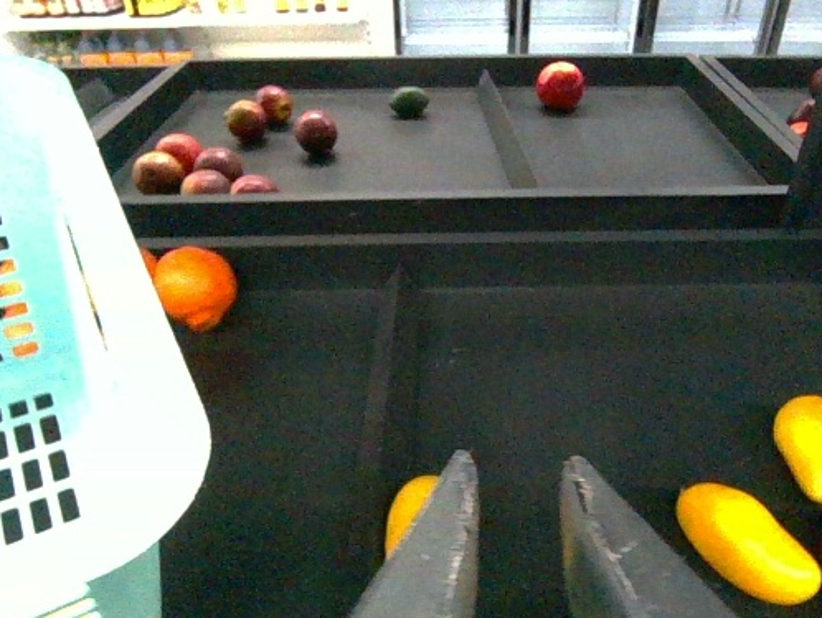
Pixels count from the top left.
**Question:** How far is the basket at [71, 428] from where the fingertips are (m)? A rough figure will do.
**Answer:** 0.39 m

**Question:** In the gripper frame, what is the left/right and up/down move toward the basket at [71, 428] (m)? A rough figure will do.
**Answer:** left: 0.25 m and down: 0.18 m

